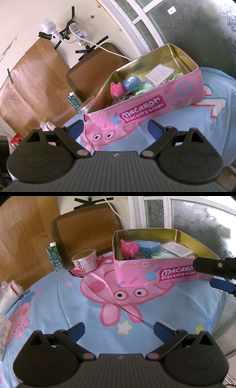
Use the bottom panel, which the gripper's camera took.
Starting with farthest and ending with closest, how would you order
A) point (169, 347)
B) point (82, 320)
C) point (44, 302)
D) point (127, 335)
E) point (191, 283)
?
1. point (44, 302)
2. point (191, 283)
3. point (82, 320)
4. point (127, 335)
5. point (169, 347)

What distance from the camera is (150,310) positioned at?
21.1cm

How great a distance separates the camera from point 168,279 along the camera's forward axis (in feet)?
0.821

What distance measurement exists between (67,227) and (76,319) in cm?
44.3

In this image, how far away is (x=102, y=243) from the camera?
54.6cm

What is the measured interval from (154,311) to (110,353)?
0.115 metres

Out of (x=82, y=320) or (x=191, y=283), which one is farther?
(x=191, y=283)

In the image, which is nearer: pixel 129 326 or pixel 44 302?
pixel 129 326

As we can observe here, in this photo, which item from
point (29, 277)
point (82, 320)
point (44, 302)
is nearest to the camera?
point (82, 320)

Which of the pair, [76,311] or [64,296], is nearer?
[76,311]

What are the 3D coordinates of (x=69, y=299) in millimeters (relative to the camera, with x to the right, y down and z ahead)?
(-133, 7, 266)

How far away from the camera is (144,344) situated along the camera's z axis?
0.561 ft

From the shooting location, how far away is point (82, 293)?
10.57 inches

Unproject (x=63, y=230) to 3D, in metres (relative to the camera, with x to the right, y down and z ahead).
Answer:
(-0.271, -0.309, 0.395)

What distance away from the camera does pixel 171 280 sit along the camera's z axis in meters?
0.253

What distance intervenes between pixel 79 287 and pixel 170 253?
301mm

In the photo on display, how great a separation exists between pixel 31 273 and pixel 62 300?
34.6cm

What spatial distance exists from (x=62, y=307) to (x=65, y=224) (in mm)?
404

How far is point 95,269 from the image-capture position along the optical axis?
34.9cm

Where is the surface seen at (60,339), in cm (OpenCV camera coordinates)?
(-4.5, 3.2, 6.9)

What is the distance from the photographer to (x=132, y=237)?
45.2cm

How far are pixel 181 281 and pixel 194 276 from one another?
45 millimetres

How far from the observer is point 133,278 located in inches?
9.67
